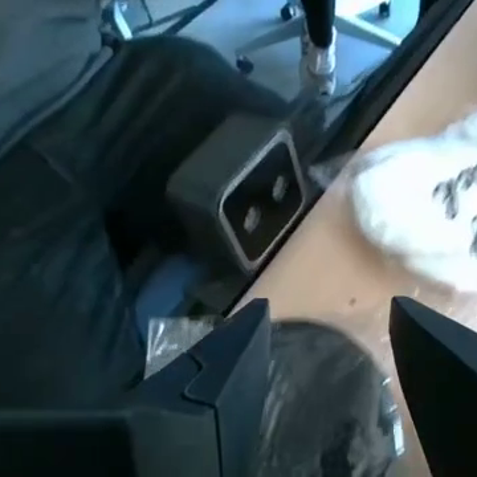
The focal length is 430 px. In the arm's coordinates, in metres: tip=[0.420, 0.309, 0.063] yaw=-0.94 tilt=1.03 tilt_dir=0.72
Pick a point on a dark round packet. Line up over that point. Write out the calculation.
Dark round packet: at (319, 396)
Going straight down, the gripper lands at: (349, 385)
Error right in the picture ≈ -0.010 m
Error up in the picture ≈ -0.004 m
Picture right, in the arm's axes = (cos(yaw), sin(yaw)) = (cos(-0.94), sin(-0.94)) = (0.590, -0.808)
Picture up, in the arm's axes = (-sin(yaw), cos(yaw)) = (0.808, 0.590)
Move = error right × picture right + error up × picture up = -0.010 × (0.590, -0.808) + (-0.004) × (0.808, 0.590) = (-0.009, 0.006) m
New position = tip + move = (0.420, 0.309) + (-0.009, 0.006) = (0.411, 0.315) m
Length of the move = √((-0.009)² + 0.006²) = 0.011 m
Already lined up (within 0.02 m)? 0.011 < 0.02, so yes
